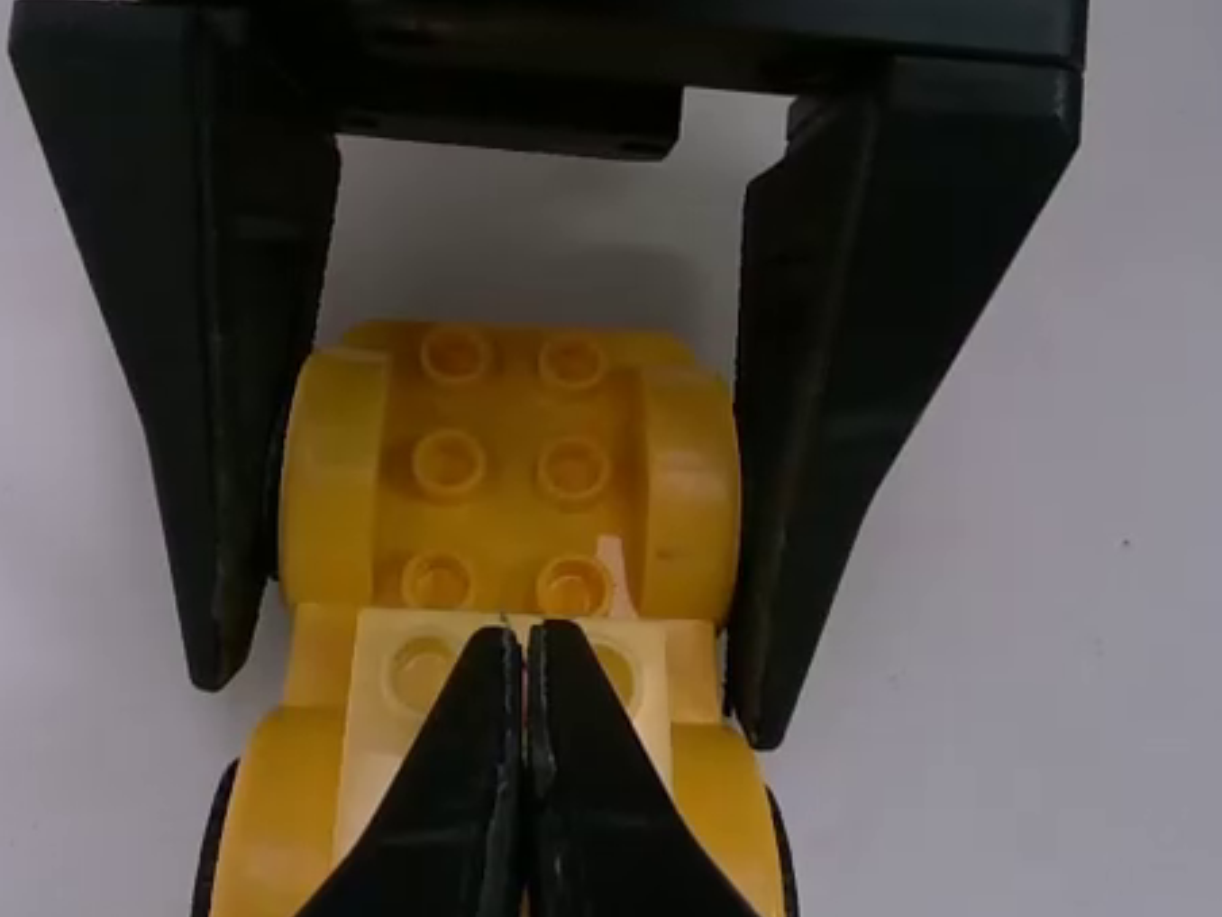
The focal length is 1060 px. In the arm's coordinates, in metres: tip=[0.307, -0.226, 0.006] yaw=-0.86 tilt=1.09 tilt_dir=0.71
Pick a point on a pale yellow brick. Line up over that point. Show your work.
Pale yellow brick: at (412, 685)
Where the gripper would land: (518, 795)
Gap right in the image ≈ -0.011 m
Gap up in the image ≈ 0.003 m
Image right, in the arm's axes = (cos(yaw), sin(yaw)) = (cos(-0.86), sin(-0.86)) = (0.652, -0.758)
Image up, in the arm's axes = (-sin(yaw), cos(yaw)) = (0.758, 0.652)
Move = gap right × image right + gap up × image up = -0.011 × (0.652, -0.758) + 0.003 × (0.758, 0.652) = (-0.005, 0.010) m
Target = tip + move = (0.307, -0.226) + (-0.005, 0.010) = (0.302, -0.216) m
Length of the move = √((-0.005)² + 0.010²) = 0.011 m
Already lined up (within 0.02 m)? 0.011 < 0.02, so yes
